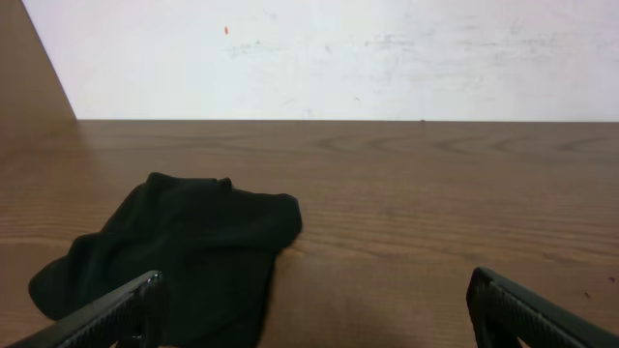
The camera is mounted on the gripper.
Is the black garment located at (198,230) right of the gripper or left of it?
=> Left.
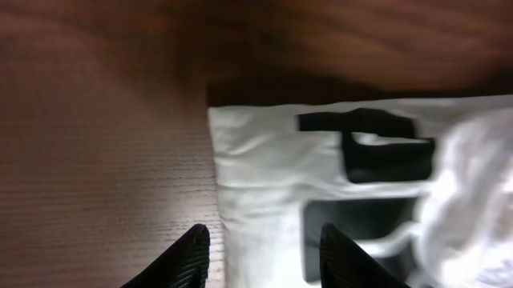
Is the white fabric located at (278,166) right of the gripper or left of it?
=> Right.
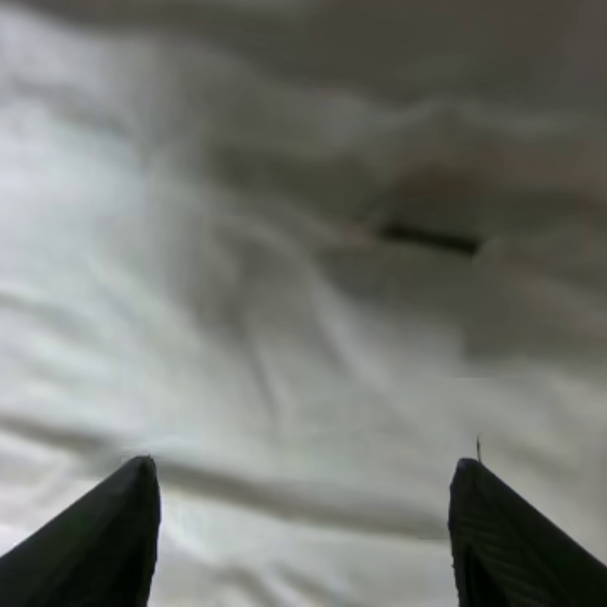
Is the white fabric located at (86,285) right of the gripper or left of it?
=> Left.
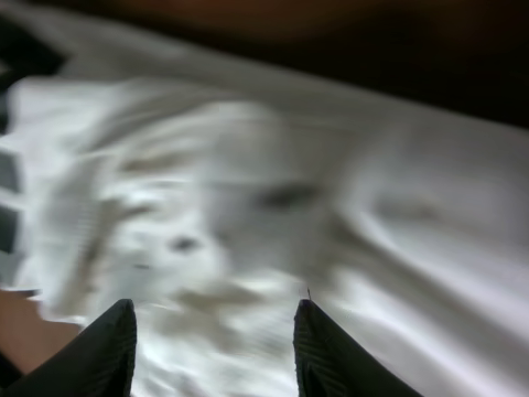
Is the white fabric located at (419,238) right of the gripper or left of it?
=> Right.
